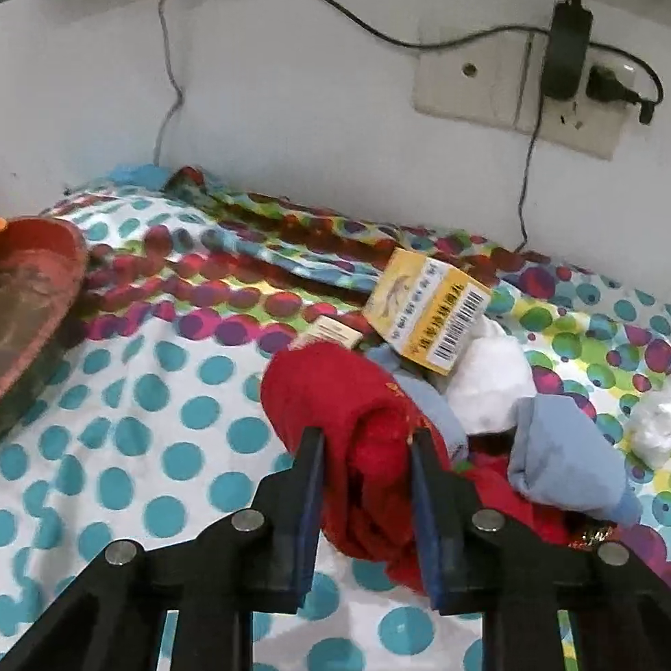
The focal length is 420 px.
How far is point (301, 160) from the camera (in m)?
0.384
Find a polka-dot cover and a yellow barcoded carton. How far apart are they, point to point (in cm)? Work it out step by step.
Polka-dot cover: at (147, 437), depth: about 21.4 cm
Yellow barcoded carton: at (425, 304), depth: about 20.3 cm
Difference across the image: about 17.1 cm
Depth difference = 21.4 - 20.3 = 1.1 cm
Distance = sqrt(difference across the image^2 + depth difference^2) = sqrt(17.1^2 + 1.1^2) = 17.1 cm
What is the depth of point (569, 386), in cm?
26.2
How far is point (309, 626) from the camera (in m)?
0.152
